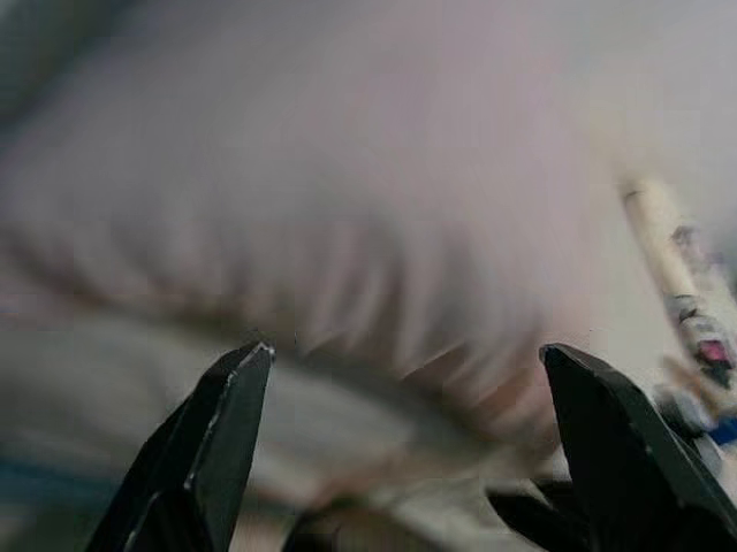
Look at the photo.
Q: Which is the more faraway one, the surface at <187, 454> or the surface at <666, 317>?
1: the surface at <187, 454> 2: the surface at <666, 317>
A: 2
Q: 10 centimetres — is the surface at <635, 470> closer than that to the camera?
1: Yes 2: No
A: 1
Q: Looking at this photo, what's the depth of the surface at <609, 426>?
1: 8.4 centimetres 2: 1.0 centimetres 3: 4.1 centimetres 4: 2.0 centimetres
A: 1
Q: Quick one: depth of the surface at <219, 449>?
1: 3.6 centimetres 2: 1.7 centimetres 3: 0.8 centimetres 4: 7.8 centimetres
A: 4
Q: Distance, the surface at <219, 449> to the surface at <635, 470>?
1: 14.7 centimetres 2: 3.2 centimetres 3: 1.5 centimetres 4: 6.8 centimetres
A: 4
